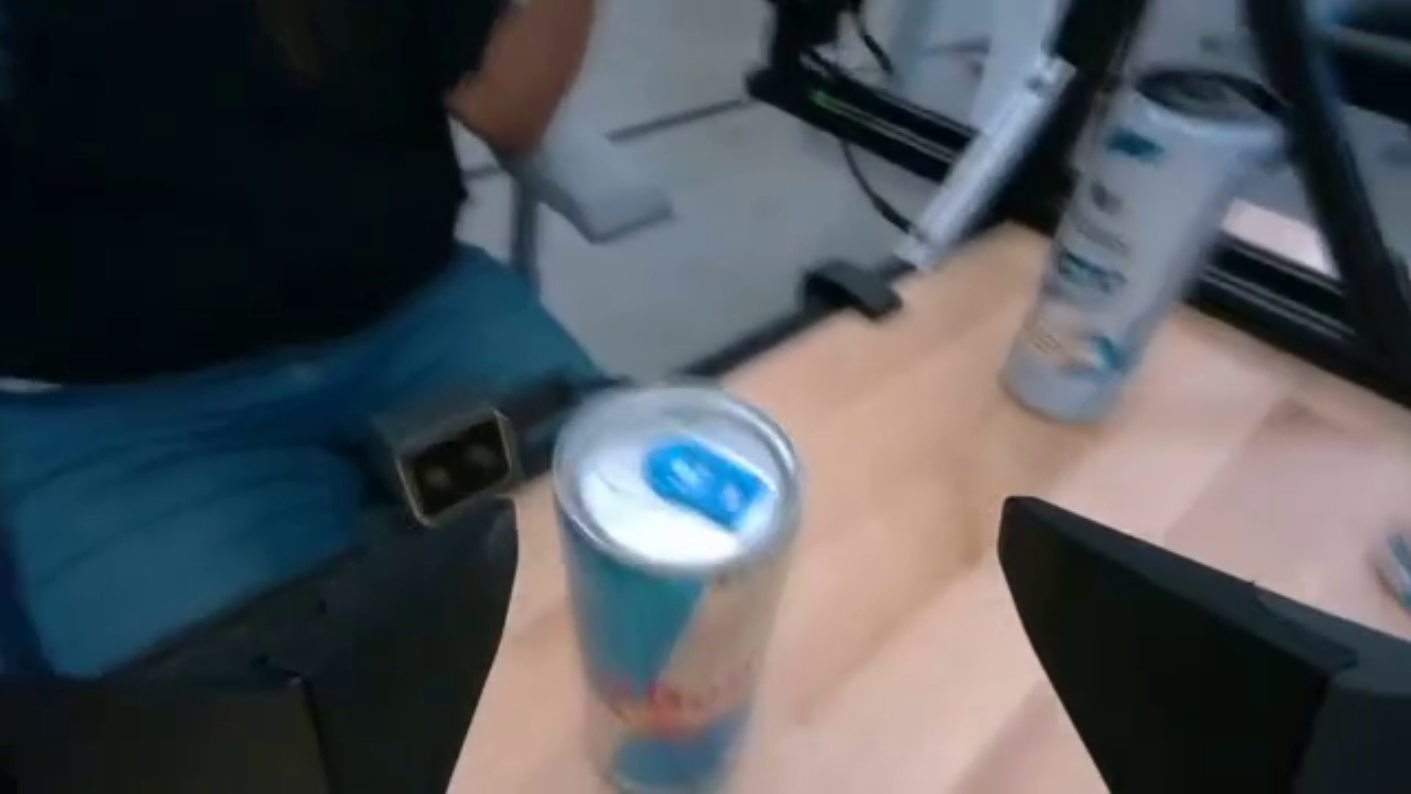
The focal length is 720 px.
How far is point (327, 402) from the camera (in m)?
0.500
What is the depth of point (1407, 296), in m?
0.374
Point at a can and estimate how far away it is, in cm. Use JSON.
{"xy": [1193, 131], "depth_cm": 26.3}
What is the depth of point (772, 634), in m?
0.268
